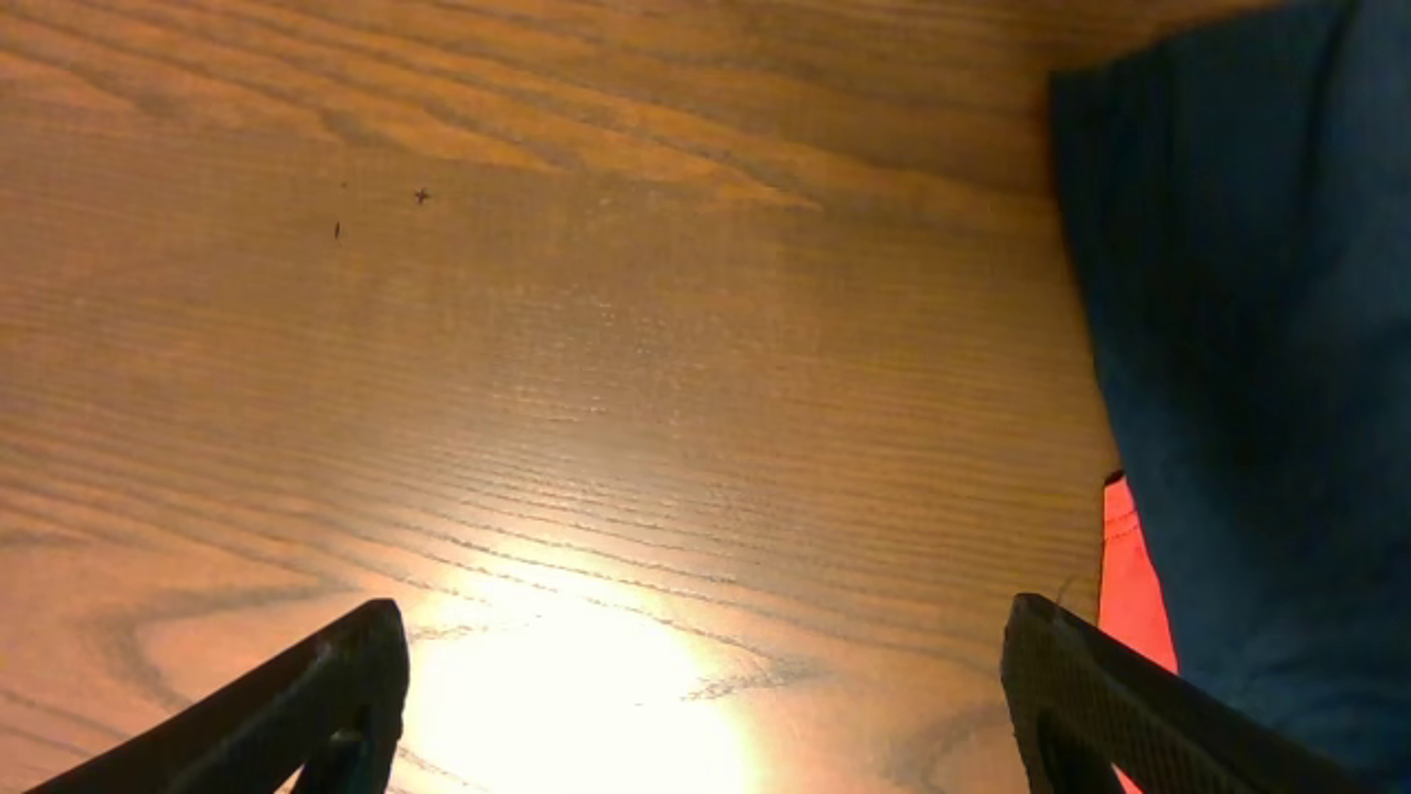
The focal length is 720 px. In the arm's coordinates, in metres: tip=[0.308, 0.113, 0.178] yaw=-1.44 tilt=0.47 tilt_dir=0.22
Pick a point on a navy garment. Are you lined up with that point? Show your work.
Navy garment: at (1231, 135)
Going straight down, the gripper lands at: (724, 501)
Offset right in the image ≈ 0.194 m
Offset up in the image ≈ 0.142 m
Image right, in the arm's axes = (cos(yaw), sin(yaw)) = (cos(-1.44), sin(-1.44)) = (0.130, -0.991)
Image up, in the arm's axes = (-sin(yaw), cos(yaw)) = (0.991, 0.130)
Move = offset right × image right + offset up × image up = 0.194 × (0.130, -0.991) + 0.142 × (0.991, 0.130) = (0.166, -0.174) m
Goal = tip + move = (0.308, 0.113) + (0.166, -0.174) = (0.474, -0.061) m
Length of the move = √(0.166² + (-0.174)²) = 0.240 m
Lined up (within 0.02 m)? 0.240 ≥ 0.02, so no
